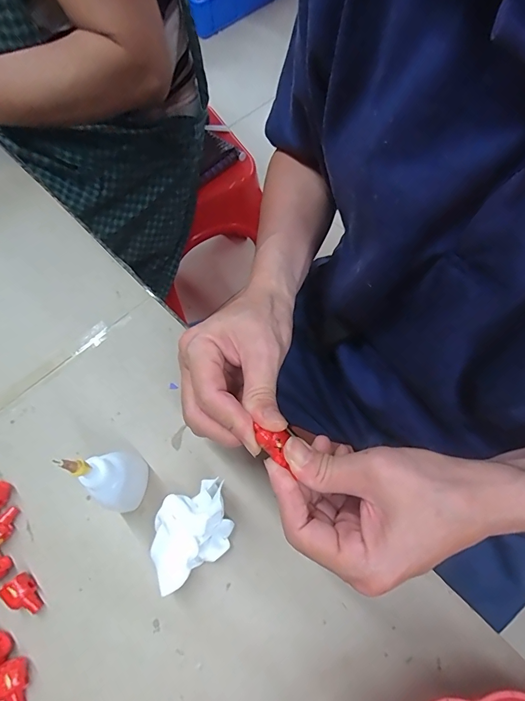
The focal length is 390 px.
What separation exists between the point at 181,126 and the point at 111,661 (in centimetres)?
62.0

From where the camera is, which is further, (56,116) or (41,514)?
(56,116)

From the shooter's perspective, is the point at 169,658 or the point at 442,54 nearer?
the point at 442,54

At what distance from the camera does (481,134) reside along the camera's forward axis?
170mm

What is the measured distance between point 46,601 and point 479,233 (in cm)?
32.4

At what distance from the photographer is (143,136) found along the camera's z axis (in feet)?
1.780

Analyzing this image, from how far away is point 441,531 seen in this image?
0.597 feet

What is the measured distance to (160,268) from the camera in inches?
29.87

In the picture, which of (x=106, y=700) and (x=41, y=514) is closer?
(x=106, y=700)

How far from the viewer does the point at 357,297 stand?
319 mm

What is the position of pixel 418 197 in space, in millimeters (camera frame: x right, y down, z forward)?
(83, -81, 208)

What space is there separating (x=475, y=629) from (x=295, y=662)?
0.106 m

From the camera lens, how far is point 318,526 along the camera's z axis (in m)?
0.195

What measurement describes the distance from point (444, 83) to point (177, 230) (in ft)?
1.936

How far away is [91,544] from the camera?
256 millimetres

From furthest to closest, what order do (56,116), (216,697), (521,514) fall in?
(56,116) → (216,697) → (521,514)

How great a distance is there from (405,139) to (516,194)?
0.063 metres

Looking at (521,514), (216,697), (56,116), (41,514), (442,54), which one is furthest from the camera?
(56,116)

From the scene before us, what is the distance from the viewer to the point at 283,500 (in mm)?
204

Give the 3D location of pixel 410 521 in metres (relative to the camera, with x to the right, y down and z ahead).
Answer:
(0.069, 0.079, 0.182)

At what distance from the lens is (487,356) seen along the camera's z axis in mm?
240

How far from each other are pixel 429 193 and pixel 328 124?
0.099 m

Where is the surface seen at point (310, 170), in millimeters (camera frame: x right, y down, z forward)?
(44, -166, 360)
